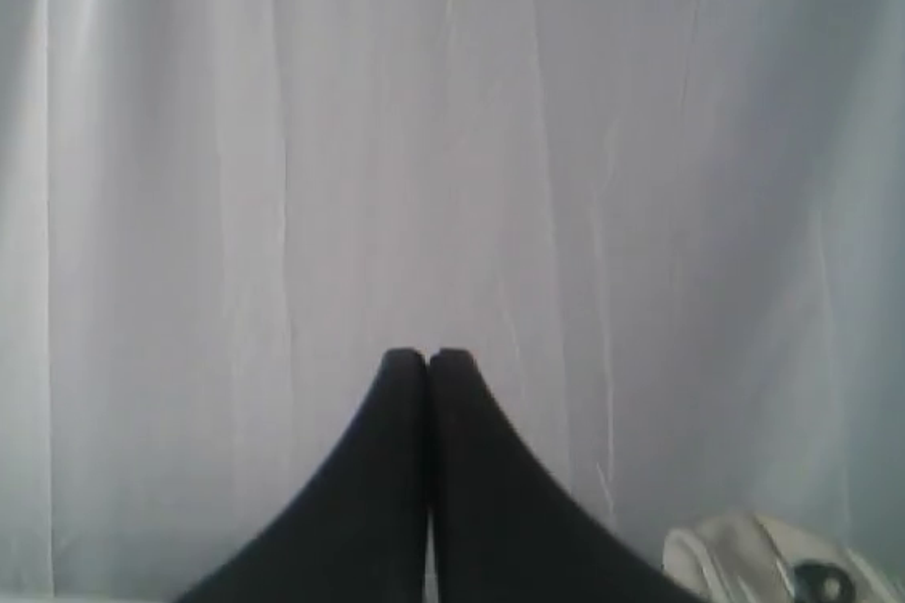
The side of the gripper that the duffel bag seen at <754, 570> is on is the right.
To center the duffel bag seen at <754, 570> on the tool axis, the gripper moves 17cm to the right and 26cm down.
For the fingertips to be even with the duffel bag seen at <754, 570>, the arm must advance 22cm.
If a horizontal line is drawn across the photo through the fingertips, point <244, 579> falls below it.
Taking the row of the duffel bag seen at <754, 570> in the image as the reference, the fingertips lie above it.
